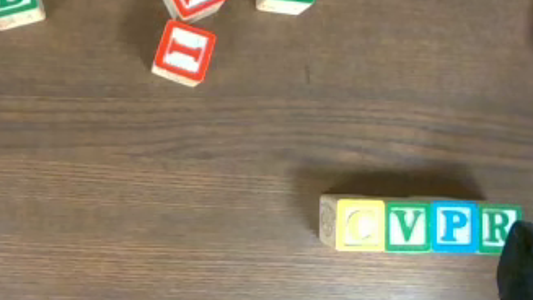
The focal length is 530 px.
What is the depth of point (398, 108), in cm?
35.8
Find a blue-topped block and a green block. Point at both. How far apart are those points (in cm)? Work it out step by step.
Blue-topped block: pixel (457, 214), depth ≈ 32.3 cm
Green block: pixel (409, 216), depth ≈ 31.9 cm
Gap across the image ≈ 3.1 cm
Depth gap = 32.3 - 31.9 = 0.4 cm
Straight-line distance = √(gap across the image² + depth gap²) = √(3.1² + 0.4²) = 3.1 cm
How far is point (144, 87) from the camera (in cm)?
33.7
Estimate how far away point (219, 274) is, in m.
0.330
